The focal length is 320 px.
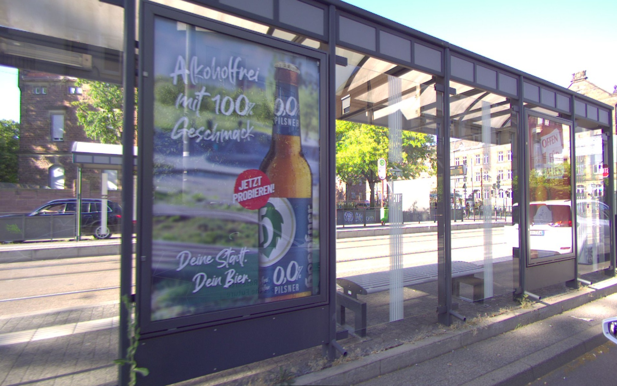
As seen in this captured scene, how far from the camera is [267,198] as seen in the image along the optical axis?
7.35 feet

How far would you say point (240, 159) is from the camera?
2.14m

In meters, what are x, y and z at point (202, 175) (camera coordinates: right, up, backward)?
(-0.70, 0.12, -2.04)

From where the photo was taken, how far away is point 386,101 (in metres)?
2.81

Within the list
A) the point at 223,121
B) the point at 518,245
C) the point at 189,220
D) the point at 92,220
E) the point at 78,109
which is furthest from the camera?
the point at 78,109

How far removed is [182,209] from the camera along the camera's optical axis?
6.41 feet

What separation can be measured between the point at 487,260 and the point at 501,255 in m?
0.87

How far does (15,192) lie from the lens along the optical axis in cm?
1706

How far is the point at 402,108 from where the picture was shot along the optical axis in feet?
8.84

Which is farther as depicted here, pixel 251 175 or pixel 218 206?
pixel 251 175

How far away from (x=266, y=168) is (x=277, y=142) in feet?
0.66

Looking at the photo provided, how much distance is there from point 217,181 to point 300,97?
33.5 inches

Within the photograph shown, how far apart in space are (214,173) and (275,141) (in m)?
0.49

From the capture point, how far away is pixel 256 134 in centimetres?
220

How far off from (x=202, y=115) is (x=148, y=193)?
569mm

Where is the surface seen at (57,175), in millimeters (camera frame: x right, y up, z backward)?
(-23538, 1812, -29406)

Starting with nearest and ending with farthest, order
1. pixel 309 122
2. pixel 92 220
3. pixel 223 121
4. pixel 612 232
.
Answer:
pixel 223 121, pixel 309 122, pixel 612 232, pixel 92 220

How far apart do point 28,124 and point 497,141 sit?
37.9 meters

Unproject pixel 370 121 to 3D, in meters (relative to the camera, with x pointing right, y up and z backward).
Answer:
(0.94, 1.11, -4.98)

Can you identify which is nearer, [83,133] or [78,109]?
[78,109]

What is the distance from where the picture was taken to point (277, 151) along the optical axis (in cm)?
227

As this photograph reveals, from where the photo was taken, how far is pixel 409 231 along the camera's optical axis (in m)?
15.3
